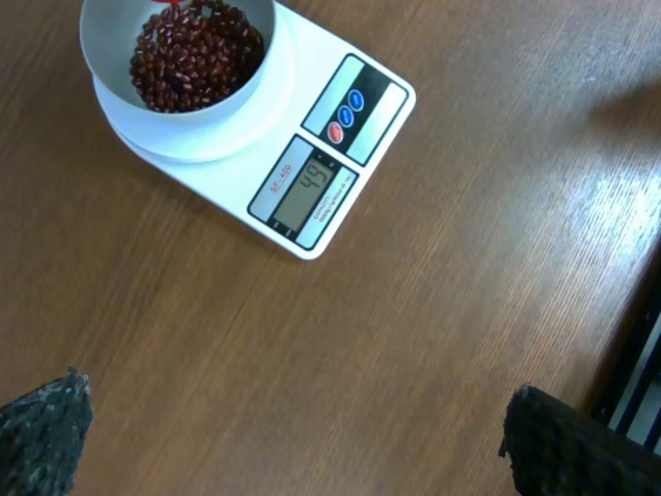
The straight-line distance between the grey LCD located at x=305, y=186 and the point at x=121, y=288 is 158 mm.
From where the picture was taken, the grey LCD located at x=305, y=186 is about 323 mm away.
The distance separating the point at x=430, y=86 and the point at x=411, y=205 is roughly 97 mm.
The point at x=588, y=313 is at a depth of 339 mm.
Looking through the camera, the point at x=194, y=186 is about 315 mm away.
